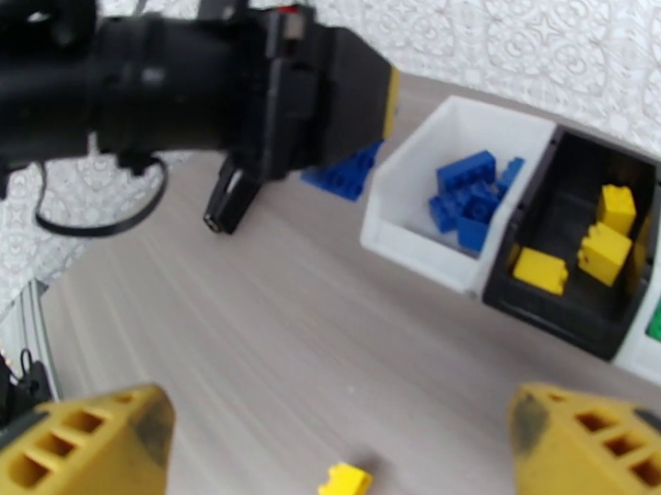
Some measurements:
**Question:** Reading this image like a line of English text, which would you reach first, the blocky yellow brick near [349, 483] or the yellow lego near [538, 269]?
**Answer:** the blocky yellow brick

**Question:** If you tore the picture into two strips with a vertical tear separating the blocky yellow brick near [349, 483] from the yellow lego near [538, 269], which strip would the blocky yellow brick near [349, 483] be on, the left or right strip?
**Answer:** left

**Question:** If the wrist turned the camera away from the black bin near [592, 316], would it be turning left or right?
**Answer:** left

**Question:** If fog creeps into the image from the bottom edge, which of the blocky yellow brick near [349, 483] or the yellow lego near [538, 269] is swallowed first?
**Answer:** the blocky yellow brick

